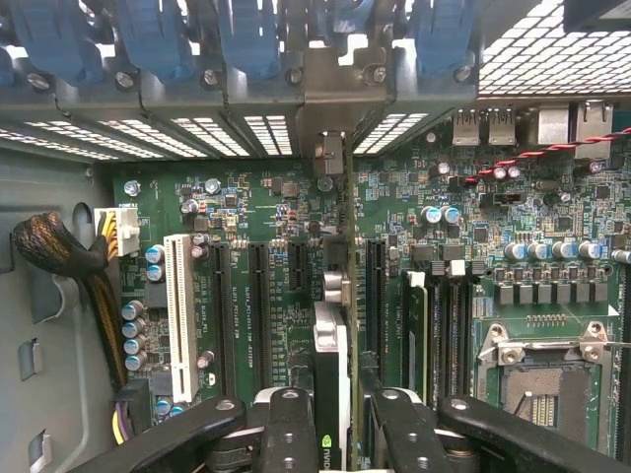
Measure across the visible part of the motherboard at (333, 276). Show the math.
Actual size ≈ 27.5 cm
Opposite edges: (120, 261), (623, 298)
Size in the image = √((623 - 120)² + (298 - 261)²) = 504 px
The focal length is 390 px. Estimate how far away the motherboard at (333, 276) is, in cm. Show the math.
Depth = focal length × actual size / size in the image = 390 × 27.5 / 504 = 21.3 cm
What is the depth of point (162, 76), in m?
0.088
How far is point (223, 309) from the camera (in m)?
0.206
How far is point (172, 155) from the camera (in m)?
0.180
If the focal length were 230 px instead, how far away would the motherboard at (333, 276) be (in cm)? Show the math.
Depth = focal length × actual size / size in the image = 230 × 27.5 / 504 = 12.5 cm
